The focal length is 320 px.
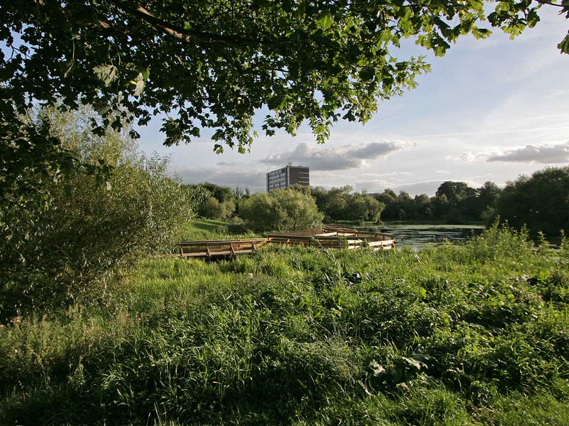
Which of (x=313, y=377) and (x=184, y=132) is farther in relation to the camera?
(x=184, y=132)

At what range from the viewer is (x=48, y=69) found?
385 centimetres

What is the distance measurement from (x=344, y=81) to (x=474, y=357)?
4025 millimetres

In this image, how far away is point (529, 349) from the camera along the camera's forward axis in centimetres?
406

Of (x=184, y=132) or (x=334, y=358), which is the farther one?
(x=184, y=132)

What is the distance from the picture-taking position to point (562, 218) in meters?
33.9

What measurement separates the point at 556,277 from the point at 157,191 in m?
9.18

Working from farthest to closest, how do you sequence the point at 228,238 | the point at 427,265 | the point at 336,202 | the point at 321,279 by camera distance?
the point at 336,202, the point at 228,238, the point at 427,265, the point at 321,279

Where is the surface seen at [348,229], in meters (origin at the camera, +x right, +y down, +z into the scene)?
(5.08, 1.37, 26.11)

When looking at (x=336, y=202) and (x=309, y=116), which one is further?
(x=336, y=202)

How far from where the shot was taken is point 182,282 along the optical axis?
357 inches

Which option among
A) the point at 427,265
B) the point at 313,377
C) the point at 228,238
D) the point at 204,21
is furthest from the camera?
the point at 228,238

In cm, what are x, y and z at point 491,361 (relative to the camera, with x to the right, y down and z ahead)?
(244, 176, 388)

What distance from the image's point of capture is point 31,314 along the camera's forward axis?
640 centimetres

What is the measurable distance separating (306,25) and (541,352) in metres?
5.12

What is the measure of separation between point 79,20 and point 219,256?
46.2 feet

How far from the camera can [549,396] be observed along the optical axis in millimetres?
3493

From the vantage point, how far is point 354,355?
3.85m

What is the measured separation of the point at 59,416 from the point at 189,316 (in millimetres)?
1958

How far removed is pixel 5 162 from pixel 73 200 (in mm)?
2874

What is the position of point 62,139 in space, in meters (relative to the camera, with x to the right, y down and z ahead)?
(-4.93, -1.64, 6.97)

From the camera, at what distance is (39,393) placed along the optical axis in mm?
3469

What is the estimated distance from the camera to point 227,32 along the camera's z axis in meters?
5.22
